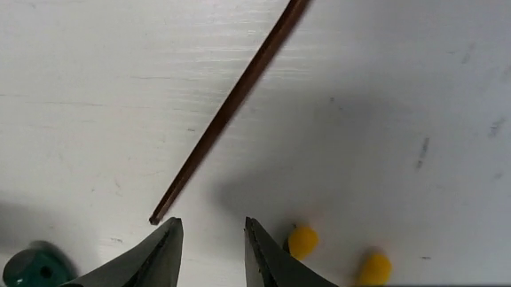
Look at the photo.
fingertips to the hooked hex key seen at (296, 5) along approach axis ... 0.04 m.
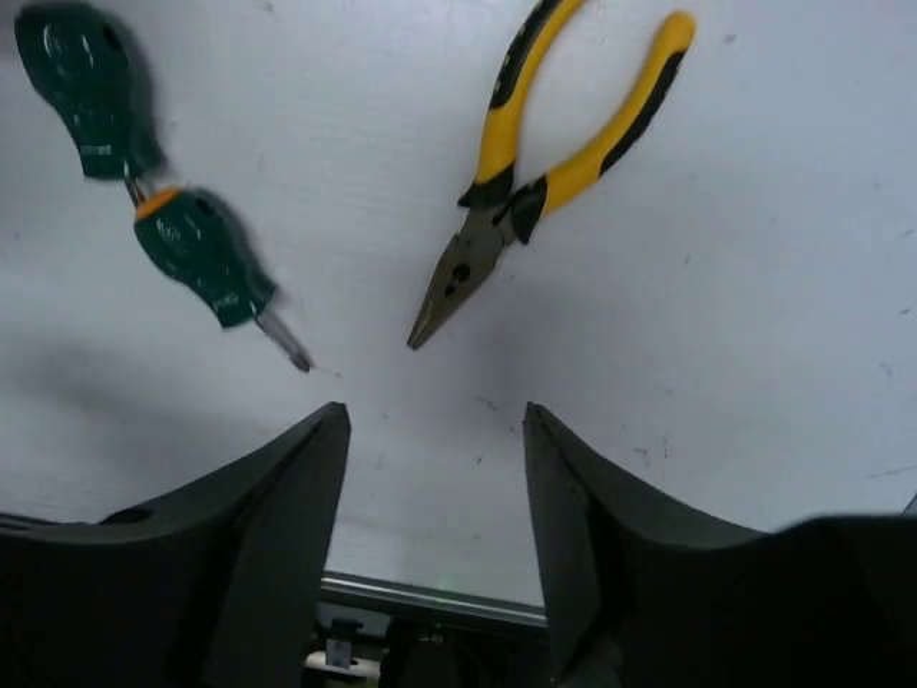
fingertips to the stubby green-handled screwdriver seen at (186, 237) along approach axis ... 0.09 m.
